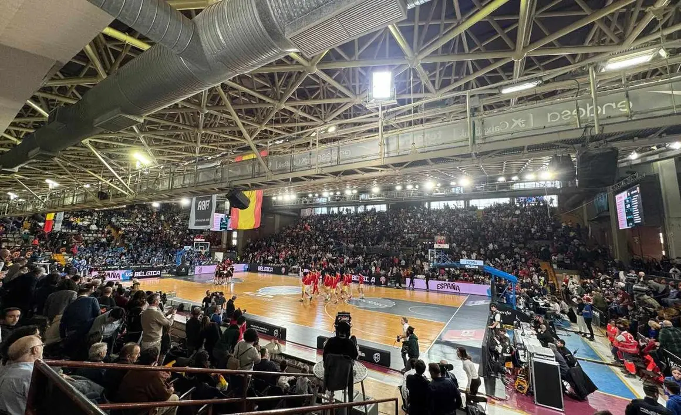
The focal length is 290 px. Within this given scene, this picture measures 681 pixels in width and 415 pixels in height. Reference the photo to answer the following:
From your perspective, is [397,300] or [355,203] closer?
[397,300]

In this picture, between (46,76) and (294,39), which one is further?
(46,76)

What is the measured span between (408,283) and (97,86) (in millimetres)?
21687

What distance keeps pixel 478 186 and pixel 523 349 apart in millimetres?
21034

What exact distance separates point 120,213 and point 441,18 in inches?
1650

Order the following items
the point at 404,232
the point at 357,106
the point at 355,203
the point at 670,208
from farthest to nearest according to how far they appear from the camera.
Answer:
the point at 355,203 → the point at 404,232 → the point at 670,208 → the point at 357,106

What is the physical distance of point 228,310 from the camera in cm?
1009

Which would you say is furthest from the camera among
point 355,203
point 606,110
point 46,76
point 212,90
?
point 355,203

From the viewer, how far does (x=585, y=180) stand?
5902mm

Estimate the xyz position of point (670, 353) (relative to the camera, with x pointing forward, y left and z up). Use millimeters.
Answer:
(7520, -8490, -3750)

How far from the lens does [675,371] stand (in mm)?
5953

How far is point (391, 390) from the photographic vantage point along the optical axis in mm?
6812

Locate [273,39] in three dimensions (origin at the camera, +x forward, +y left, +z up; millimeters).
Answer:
(3012, 693, 1738)

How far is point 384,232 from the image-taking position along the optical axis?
104ft

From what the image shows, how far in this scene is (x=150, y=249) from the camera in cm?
3056

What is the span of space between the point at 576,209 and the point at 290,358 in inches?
1120

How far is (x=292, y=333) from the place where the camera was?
36.0 ft

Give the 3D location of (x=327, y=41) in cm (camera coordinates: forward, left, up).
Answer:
(310, 13, 176)

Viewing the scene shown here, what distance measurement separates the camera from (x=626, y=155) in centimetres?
1489

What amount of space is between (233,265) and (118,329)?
1051 inches

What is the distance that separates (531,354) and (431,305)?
962cm

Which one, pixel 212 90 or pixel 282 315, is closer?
pixel 212 90

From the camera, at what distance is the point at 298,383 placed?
512 centimetres
